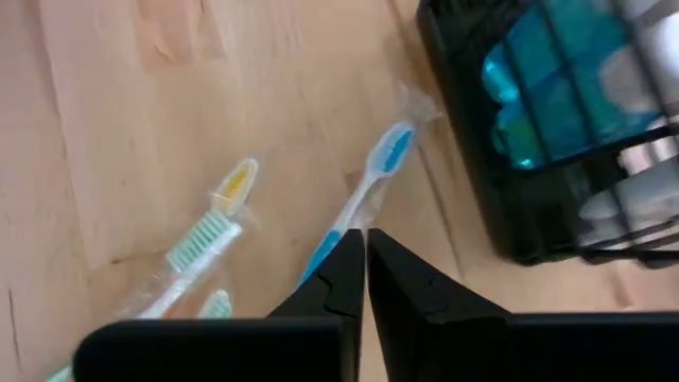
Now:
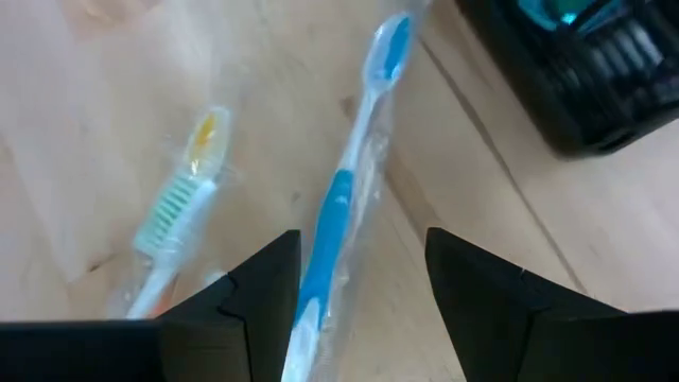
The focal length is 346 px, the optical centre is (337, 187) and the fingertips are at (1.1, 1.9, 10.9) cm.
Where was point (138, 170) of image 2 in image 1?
[174, 196]
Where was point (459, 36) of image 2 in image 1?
[447, 145]
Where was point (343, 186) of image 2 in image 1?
[332, 244]
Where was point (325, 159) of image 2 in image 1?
[322, 219]
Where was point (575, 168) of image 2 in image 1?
[505, 269]
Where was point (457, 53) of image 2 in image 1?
[443, 160]
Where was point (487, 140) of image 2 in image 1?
[448, 231]
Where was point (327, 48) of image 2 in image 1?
[344, 130]
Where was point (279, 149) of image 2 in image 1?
[290, 202]
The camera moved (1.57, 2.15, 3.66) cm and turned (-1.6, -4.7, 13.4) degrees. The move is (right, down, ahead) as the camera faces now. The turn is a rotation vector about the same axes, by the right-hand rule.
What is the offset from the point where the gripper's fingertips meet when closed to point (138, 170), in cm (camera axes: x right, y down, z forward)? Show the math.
Same point in image 1: (174, 196)
Lens distortion: small
With the camera's turn undone = (174, 196) rotated by (1.6, 4.7, -13.4) degrees = (213, 219)
Parallax in x = 213 - 138 = 75 px
Pixels from centre = 213 - 337 = -124 px
Depth = (focal length * move right - pixels from centre * move ahead) / parallax = (346 * 1.57 - (-124) * 3.66) / 75 = (543.22 - (-453.84)) / 75 = 997.06 / 75 = 13.3 cm
Right of the camera = (x - centre x) * depth / focal length = (138 - 337) * 13.3 / 346 = -7.6 cm
Down from the camera = (y - centre y) * depth / focal length = (170 - 187) * 13.3 / 346 = -0.7 cm
Offset = (right, down, depth) - fingertips = (-7.6, -0.7, 13.3) - (1.1, 1.9, 10.9) = (-8.7, -2.6, 2.4) cm
Between the fingers? no
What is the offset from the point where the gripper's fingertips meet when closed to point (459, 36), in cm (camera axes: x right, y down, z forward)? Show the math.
Same point in image 1: (447, 145)
Lens distortion: small
With the camera's turn undone = (447, 145) rotated by (1.6, 4.7, -13.4) degrees = (465, 105)
Parallax in y = 105 - 36 = 69 px
Pixels from centre = 105 - 187 = -82 px
Depth = (focal length * move down - pixels from centre * move ahead) / parallax = (346 * 2.15 - (-82) * 3.66) / 69 = (743.9 - (-300.12)) / 69 = 1044.02 / 69 = 15.1 cm
Right of the camera = (x - centre x) * depth / focal length = (459 - 337) * 15.1 / 346 = 5.3 cm
Down from the camera = (y - centre y) * depth / focal length = (36 - 187) * 15.1 / 346 = -6.6 cm
Offset = (right, down, depth) - fingertips = (5.3, -6.6, 15.1) - (1.1, 1.9, 10.9) = (4.2, -8.5, 4.2) cm
Between the fingers? no
